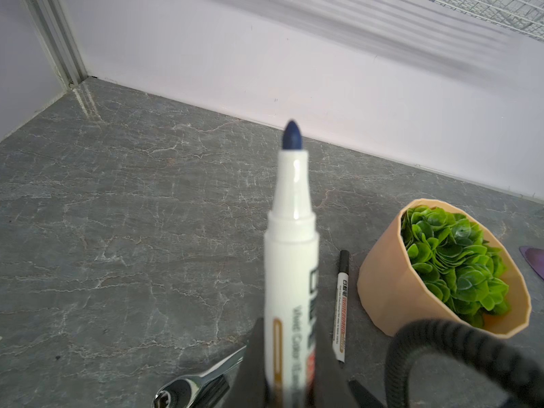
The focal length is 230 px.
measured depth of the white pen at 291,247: 4.9 cm.
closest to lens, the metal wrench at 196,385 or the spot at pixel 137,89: The metal wrench at 196,385.
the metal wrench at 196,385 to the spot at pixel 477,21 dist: 59.9 cm.
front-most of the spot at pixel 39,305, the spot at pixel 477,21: The spot at pixel 39,305.
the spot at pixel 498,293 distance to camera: 21.9 cm.
